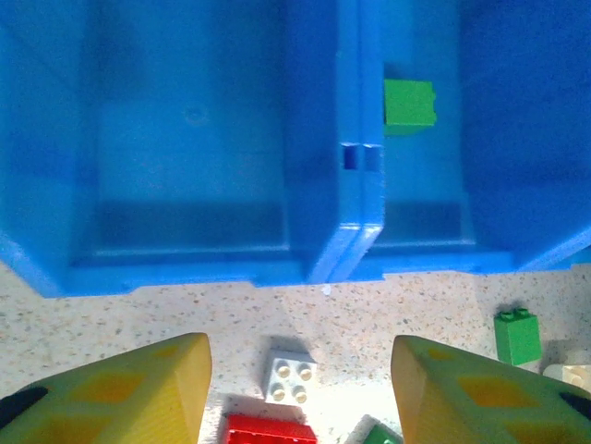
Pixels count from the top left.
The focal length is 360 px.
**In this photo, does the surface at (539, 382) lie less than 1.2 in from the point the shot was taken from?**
No.

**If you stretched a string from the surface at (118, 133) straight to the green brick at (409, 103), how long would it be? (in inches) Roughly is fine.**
8 in.

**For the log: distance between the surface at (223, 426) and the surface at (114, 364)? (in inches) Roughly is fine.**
9 in.

